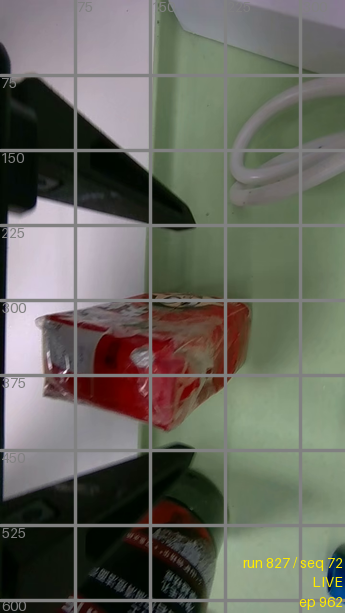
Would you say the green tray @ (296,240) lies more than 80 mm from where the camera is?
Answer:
yes
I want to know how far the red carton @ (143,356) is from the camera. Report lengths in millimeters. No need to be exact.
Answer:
I'd estimate 78 mm.
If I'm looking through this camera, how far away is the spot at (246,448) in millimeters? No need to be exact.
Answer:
Somewhere near 168 mm.
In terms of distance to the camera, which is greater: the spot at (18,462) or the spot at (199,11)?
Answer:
The spot at (18,462) is more distant.
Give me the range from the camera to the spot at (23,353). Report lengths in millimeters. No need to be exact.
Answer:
233 mm from the camera.
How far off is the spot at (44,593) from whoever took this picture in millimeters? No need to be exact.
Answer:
Maybe 69 mm.
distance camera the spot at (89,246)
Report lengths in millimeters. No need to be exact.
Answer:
The depth is 198 mm.
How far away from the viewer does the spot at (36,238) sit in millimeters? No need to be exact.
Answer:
Roughly 216 mm.
